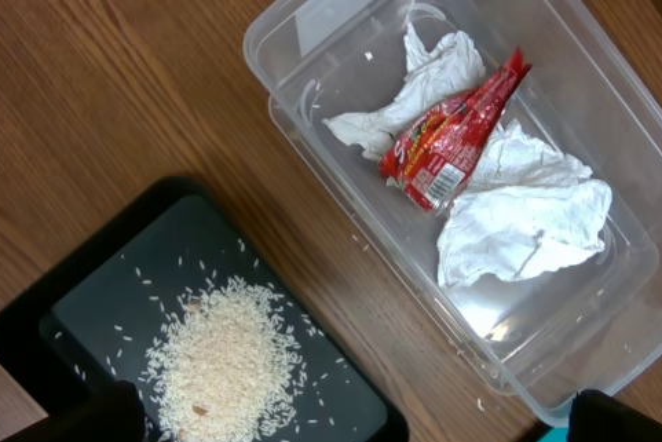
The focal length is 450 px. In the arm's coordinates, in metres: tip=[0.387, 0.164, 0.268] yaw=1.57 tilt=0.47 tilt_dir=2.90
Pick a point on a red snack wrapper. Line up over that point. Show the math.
Red snack wrapper: at (431, 159)
Going straight down, the gripper lands at: (316, 290)
Gap right in the picture: about 0.087 m
Gap up in the picture: about 0.105 m
Picture right, in the arm's axes = (cos(yaw), sin(yaw)) = (cos(1.57), sin(1.57)) = (0.001, 1.000)
Picture up, in the arm's axes = (-sin(yaw), cos(yaw)) = (-1.000, 0.001)
Move = gap right * picture right + gap up * picture up = 0.087 * (0.001, 1.000) + 0.105 * (-1.000, 0.001) = (-0.105, 0.087) m
Target = tip + move = (0.387, 0.164) + (-0.105, 0.087) = (0.282, 0.251) m
Distance to move = sqrt((-0.105)^2 + 0.087^2) = 0.136 m
Lined up to begin with (within 0.02 m)? 0.136 >= 0.02, so no
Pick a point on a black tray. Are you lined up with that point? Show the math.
Black tray: at (55, 335)
Going straight down, the gripper lands at: (316, 290)
Gap right in the picture: about -0.201 m
Gap up in the picture: about -0.036 m
Picture right, in the arm's axes = (cos(yaw), sin(yaw)) = (cos(1.57), sin(1.57)) = (0.001, 1.000)
Picture up, in the arm's axes = (-sin(yaw), cos(yaw)) = (-1.000, 0.001)
Move = gap right * picture right + gap up * picture up = -0.201 * (0.001, 1.000) + (-0.036) * (-1.000, 0.001) = (0.036, -0.201) m
Target = tip + move = (0.387, 0.164) + (0.036, -0.201) = (0.423, -0.037) m
Distance to move = sqrt(0.036^2 + (-0.201)^2) = 0.204 m
Lined up (within 0.02 m)? 0.204 >= 0.02, so no
